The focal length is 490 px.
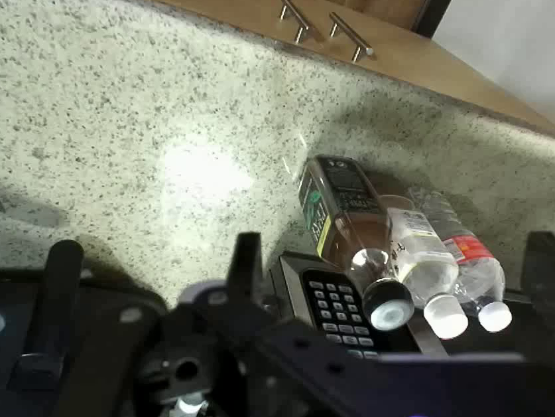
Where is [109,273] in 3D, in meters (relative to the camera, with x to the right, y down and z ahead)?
(-0.199, 0.077, 0.591)

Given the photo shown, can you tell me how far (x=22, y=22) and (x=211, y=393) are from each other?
41.6 centimetres

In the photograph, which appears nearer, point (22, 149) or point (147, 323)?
point (147, 323)

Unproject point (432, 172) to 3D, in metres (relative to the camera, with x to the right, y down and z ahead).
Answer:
(0.192, -0.044, 0.591)

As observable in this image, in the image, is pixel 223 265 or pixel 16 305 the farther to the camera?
pixel 223 265

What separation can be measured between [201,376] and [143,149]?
1.381 ft

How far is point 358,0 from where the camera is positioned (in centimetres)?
128.8

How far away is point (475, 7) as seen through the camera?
1.14m

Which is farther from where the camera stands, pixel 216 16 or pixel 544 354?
pixel 544 354

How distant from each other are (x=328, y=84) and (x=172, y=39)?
0.523ft

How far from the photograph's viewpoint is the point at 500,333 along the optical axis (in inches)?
24.51

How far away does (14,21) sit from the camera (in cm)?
42.2

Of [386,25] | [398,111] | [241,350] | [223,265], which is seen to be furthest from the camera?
[386,25]

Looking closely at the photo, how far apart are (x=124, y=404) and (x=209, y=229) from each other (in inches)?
19.59

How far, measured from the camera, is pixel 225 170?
0.54 m

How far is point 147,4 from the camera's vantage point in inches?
17.08

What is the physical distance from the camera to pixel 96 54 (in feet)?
1.47

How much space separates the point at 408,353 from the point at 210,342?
425 millimetres

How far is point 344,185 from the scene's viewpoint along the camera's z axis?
0.49 m

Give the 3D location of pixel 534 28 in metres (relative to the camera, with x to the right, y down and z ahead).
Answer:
(0.512, -0.359, 0.941)

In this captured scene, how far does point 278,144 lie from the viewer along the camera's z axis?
532 mm

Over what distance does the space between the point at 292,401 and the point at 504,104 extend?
88.8 cm

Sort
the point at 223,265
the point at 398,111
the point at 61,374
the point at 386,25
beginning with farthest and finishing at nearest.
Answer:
the point at 386,25 → the point at 223,265 → the point at 398,111 → the point at 61,374
